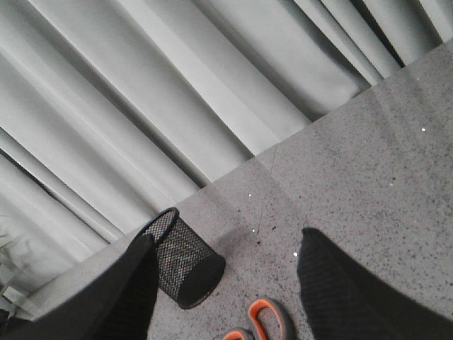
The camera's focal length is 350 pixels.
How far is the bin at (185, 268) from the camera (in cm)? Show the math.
Actual size ≈ 11.6 cm
Opposite edges: (146, 225), (211, 293)
Size in pixels = √((211 − 146)² + (293 − 225)²) = 94 px
Depth = focal length × actual size ÷ size in pixels = 350 × 11.6 ÷ 94 = 43.2 cm
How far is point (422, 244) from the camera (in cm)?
27.2
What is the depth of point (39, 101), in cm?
76.4
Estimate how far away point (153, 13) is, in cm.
56.4
